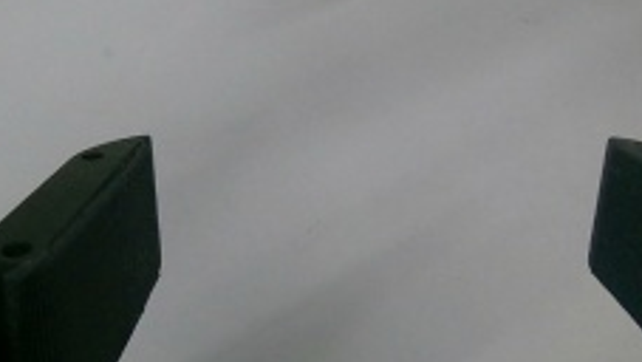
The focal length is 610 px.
Could you estimate how far the point at (199, 72) is from the camera? Report lengths in metres.
=> 0.180 metres
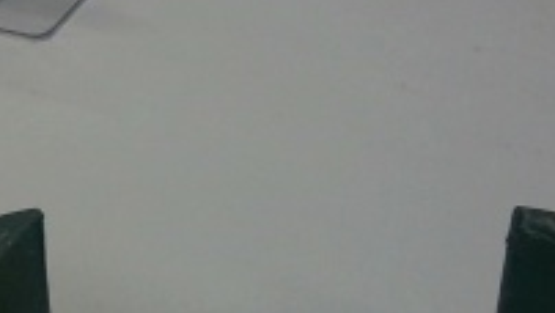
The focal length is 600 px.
Could you estimate how far the point at (86, 168) is from the camera? Report lengths in metres.
=> 0.229 metres
